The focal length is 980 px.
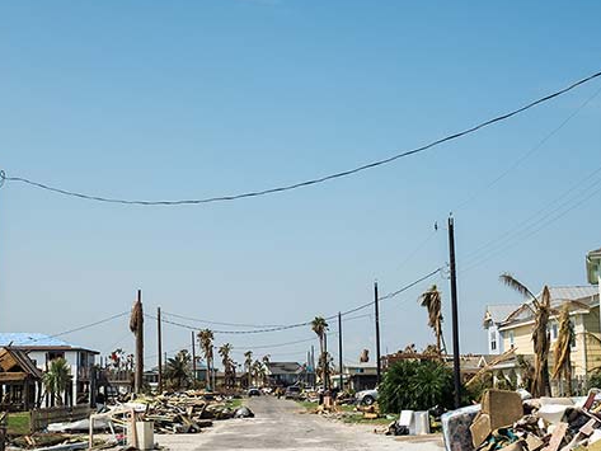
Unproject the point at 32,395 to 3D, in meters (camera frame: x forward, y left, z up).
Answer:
(71.70, 19.43, -12.35)

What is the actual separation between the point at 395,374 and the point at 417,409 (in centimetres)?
242

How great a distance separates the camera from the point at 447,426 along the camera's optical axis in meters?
22.3

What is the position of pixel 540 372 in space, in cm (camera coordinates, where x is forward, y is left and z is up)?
(3663, -897, -551)

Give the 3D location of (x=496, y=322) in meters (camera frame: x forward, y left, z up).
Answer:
(73.74, -14.70, -7.26)

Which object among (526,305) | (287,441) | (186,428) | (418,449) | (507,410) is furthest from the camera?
(526,305)

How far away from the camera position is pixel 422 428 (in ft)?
127

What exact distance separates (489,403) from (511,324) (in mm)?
46058

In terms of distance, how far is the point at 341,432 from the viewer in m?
43.2

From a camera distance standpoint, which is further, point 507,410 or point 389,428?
point 389,428

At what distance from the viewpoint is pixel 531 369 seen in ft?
150

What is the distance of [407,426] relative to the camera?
38930mm

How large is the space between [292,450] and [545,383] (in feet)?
34.4

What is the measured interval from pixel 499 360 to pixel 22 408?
3138 centimetres

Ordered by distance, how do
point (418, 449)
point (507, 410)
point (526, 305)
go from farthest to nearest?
point (526, 305) > point (418, 449) > point (507, 410)

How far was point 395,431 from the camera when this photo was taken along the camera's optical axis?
3934cm

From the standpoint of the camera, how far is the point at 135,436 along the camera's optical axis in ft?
113

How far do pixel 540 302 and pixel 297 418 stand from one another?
25463mm

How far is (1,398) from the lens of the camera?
69100mm

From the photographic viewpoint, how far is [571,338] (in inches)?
1776

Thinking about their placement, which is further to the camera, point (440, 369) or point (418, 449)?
point (440, 369)

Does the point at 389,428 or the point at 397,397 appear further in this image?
the point at 397,397

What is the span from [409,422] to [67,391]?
147 feet
